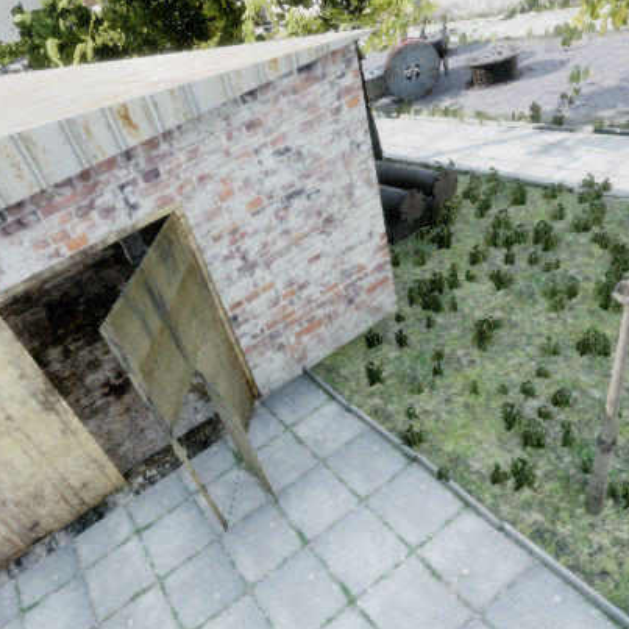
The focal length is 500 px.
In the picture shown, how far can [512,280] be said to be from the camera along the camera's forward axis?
10.3m

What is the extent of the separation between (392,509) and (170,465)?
3910 mm

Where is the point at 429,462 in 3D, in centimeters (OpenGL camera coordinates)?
(163, -216, -727)

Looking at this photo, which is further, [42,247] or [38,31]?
[38,31]

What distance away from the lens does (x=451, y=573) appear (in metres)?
6.08

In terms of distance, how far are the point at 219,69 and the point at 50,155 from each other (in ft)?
8.82

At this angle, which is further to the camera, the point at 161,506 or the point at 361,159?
the point at 361,159

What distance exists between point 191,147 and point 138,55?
17813 millimetres

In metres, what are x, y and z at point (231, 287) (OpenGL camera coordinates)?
(-1.38, 0.41, -8.09)

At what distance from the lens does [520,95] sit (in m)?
18.9

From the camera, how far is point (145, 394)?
5.50 metres

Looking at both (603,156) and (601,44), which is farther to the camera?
(601,44)

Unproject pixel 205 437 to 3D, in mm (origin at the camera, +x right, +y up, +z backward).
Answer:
(-2007, -2258, -8753)

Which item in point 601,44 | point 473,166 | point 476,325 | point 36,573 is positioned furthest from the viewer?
point 601,44

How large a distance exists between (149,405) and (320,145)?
4.93 meters

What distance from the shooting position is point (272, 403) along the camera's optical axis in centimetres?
920

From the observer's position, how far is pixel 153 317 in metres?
5.99

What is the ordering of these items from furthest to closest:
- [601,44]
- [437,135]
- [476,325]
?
[601,44] → [437,135] → [476,325]

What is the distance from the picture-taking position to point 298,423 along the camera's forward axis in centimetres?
864

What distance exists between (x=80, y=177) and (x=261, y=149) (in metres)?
2.65

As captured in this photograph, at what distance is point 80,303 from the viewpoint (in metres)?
14.4

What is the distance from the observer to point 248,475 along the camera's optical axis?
7.94 metres

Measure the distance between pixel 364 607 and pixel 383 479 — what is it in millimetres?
1871
